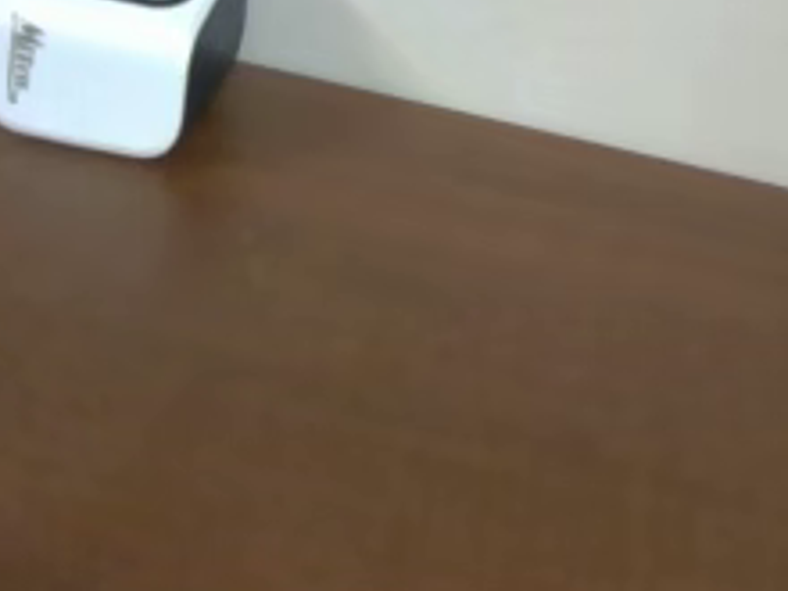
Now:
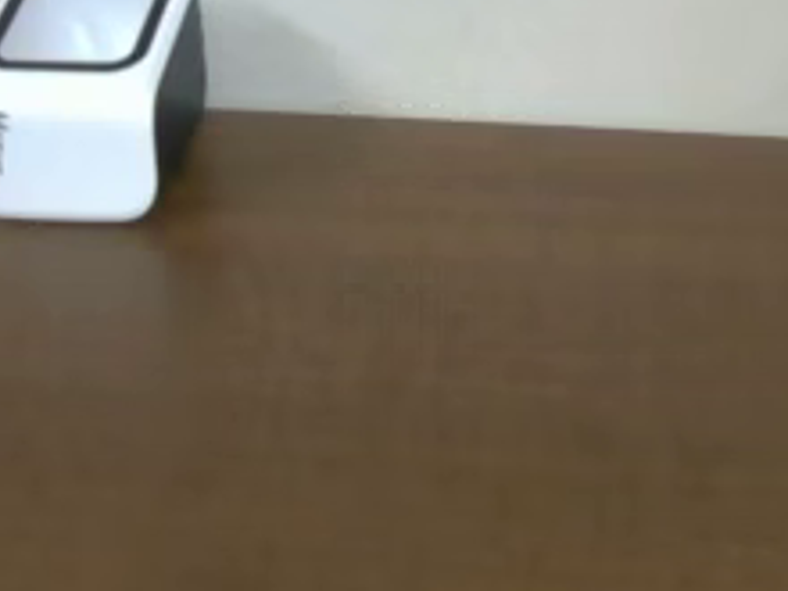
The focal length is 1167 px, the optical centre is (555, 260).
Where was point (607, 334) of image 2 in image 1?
[605, 355]
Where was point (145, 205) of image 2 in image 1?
[165, 146]
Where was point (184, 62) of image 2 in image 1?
[227, 11]
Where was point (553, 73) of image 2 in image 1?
[585, 87]
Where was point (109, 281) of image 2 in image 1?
[117, 214]
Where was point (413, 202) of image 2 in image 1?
[430, 190]
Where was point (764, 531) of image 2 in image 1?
[737, 576]
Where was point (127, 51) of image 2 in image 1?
out of view
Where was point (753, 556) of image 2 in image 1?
out of view
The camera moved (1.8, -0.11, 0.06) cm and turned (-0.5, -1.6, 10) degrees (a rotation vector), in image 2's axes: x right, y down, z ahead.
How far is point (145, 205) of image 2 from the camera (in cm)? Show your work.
Same point in image 1: (165, 146)
Lens distortion: small
Corrected for the turn = (165, 146) rotated by (0.5, 1.6, -10) degrees = (186, 203)
Shift in x = 186 − 145 = 41 px
Pixels from centre = 186 − 555 = -369 px
Depth = (focal length × move right − pixels from centre × move ahead) / shift = (1167 × 1.8 − (-369) × 0.06) / 41 = (2100.6 − (-22.14)) / 41 = 2122.74 / 41 = 51.8 cm
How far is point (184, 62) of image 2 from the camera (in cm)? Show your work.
Same point in image 1: (227, 11)
Lens distortion: small
Corrected for the turn = (227, 11) rotated by (0.5, 1.6, -10) degrees = (222, 60)
Shift in x = 222 − 184 = 38 px
Pixels from centre = 222 − 555 = -333 px
Depth = (focal length × move right − pixels from centre × move ahead) / shift = (1167 × 1.8 − (-333) × 0.06) / 38 = (2100.6 − (-19.98)) / 38 = 2120.58 / 38 = 55.8 cm
